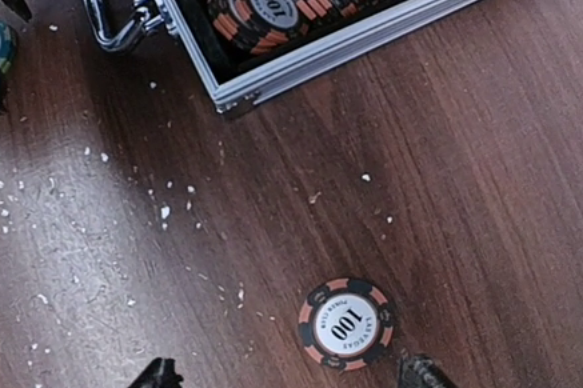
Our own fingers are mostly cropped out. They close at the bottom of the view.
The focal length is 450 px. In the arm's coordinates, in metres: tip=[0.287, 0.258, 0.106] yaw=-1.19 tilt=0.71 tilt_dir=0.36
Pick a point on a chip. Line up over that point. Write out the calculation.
Chip: at (346, 315)
Spot straight below the gripper: (286, 331)
Gap right in the picture ≈ 0.025 m
Gap up in the picture ≈ 0.006 m
Picture right, in the arm's axes = (cos(yaw), sin(yaw)) = (cos(-1.19), sin(-1.19)) = (0.372, -0.928)
Picture up, in the arm's axes = (-sin(yaw), cos(yaw)) = (0.928, 0.372)
Move = gap right × picture right + gap up × picture up = 0.025 × (0.372, -0.928) + 0.006 × (0.928, 0.372) = (0.015, -0.021) m
New position = tip + move = (0.287, 0.258) + (0.015, -0.021) = (0.302, 0.237) m
Length of the move = √(0.015² + (-0.021)²) = 0.026 m
Lined up to begin with (within 0.02 m)? 0.026 ≥ 0.02, so no
